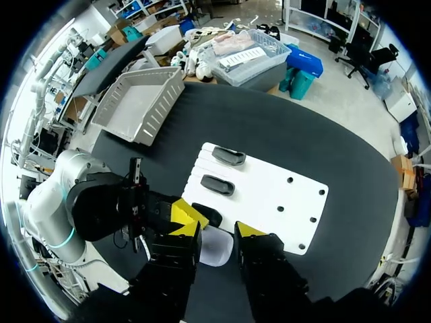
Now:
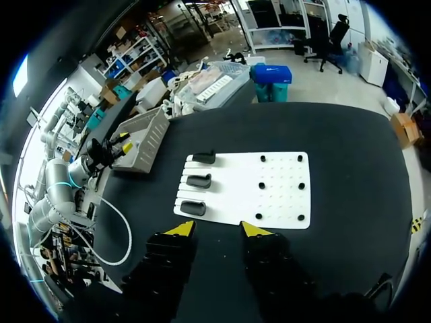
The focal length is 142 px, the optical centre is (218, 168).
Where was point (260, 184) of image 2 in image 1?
[280, 208]
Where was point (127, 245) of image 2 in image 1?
hidden
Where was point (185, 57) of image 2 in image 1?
[209, 10]
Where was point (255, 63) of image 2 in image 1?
[288, 43]
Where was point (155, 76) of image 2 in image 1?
[172, 23]
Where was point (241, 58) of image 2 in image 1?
[276, 33]
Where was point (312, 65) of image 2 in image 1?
[342, 67]
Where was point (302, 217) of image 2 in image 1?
[303, 246]
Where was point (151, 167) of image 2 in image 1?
[153, 139]
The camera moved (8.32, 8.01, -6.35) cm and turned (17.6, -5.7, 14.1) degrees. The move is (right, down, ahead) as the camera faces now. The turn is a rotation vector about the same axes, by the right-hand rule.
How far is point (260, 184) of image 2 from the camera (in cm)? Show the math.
Same point in image 1: (280, 208)
Lens distortion: too large to triangulate
Depth by eye ≈ 26.8 cm
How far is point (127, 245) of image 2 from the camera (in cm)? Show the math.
Same point in image 1: hidden, so can't triangulate
Depth by eye ≈ 34.1 cm
